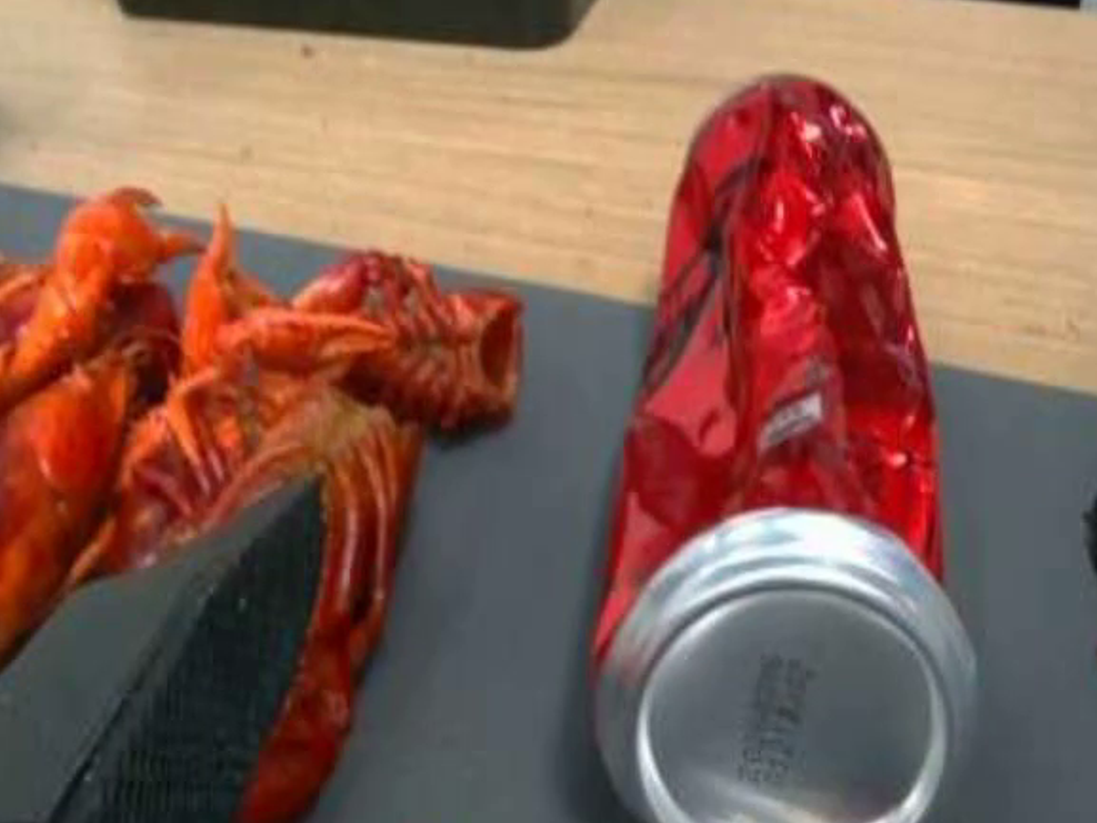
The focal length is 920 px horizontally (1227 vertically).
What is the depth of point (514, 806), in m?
0.165
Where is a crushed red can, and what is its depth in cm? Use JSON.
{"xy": [778, 645], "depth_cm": 12.1}
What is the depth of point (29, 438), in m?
0.185
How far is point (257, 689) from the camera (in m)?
0.102
